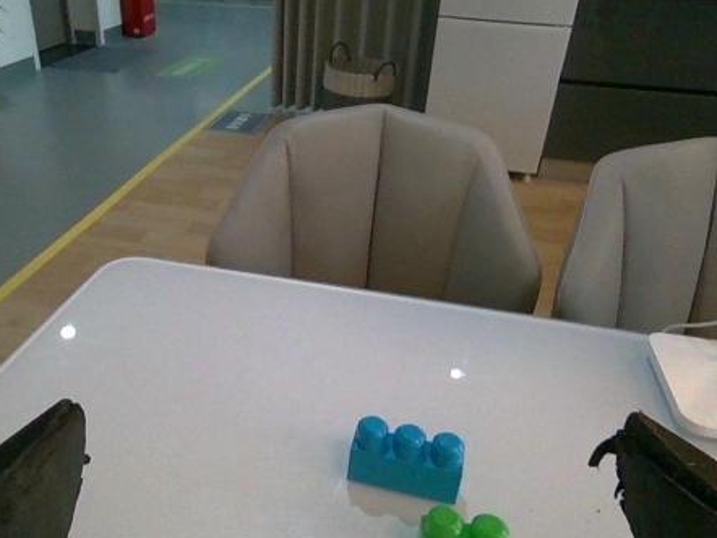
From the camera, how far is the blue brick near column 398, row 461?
The camera is separated from the blue brick near column 398, row 461 by 545 mm.
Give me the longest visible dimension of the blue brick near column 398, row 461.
The estimated length of the blue brick near column 398, row 461 is 92 mm.
